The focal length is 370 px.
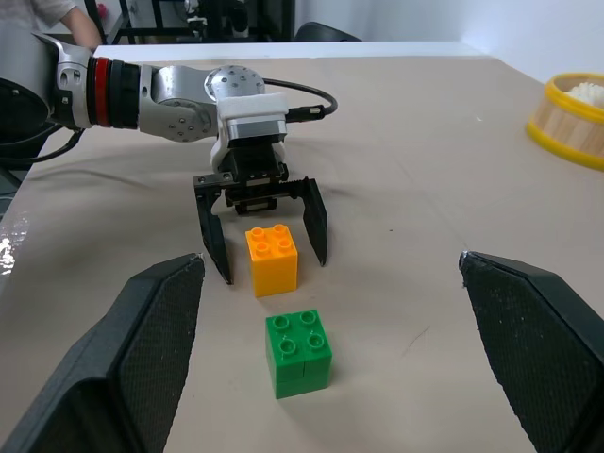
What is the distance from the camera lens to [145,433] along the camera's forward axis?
0.065 metres

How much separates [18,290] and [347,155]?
0.340m

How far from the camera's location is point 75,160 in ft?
1.314

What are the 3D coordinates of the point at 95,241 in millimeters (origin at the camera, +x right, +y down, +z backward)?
(-168, 13, -308)

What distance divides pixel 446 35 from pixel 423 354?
0.888 metres

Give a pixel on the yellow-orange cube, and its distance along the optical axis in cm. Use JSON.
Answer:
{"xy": [271, 257], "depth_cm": 25.8}

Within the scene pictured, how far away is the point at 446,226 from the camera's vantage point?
35.1cm

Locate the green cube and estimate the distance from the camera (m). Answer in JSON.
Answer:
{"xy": [297, 351], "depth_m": 0.206}

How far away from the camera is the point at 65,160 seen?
0.400 m

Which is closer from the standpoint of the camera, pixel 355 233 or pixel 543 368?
pixel 543 368

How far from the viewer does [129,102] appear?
30.6cm

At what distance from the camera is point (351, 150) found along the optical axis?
0.451m

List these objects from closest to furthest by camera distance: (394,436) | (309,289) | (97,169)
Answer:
(394,436), (309,289), (97,169)

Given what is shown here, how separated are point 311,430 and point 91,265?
20.5 centimetres

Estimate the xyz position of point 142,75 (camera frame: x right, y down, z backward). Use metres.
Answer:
(-0.128, -0.125, -0.306)

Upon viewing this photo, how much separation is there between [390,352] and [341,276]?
71 mm

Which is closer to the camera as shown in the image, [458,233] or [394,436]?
[394,436]

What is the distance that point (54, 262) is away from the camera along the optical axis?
0.943ft

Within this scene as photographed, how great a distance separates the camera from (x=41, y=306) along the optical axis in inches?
10.11
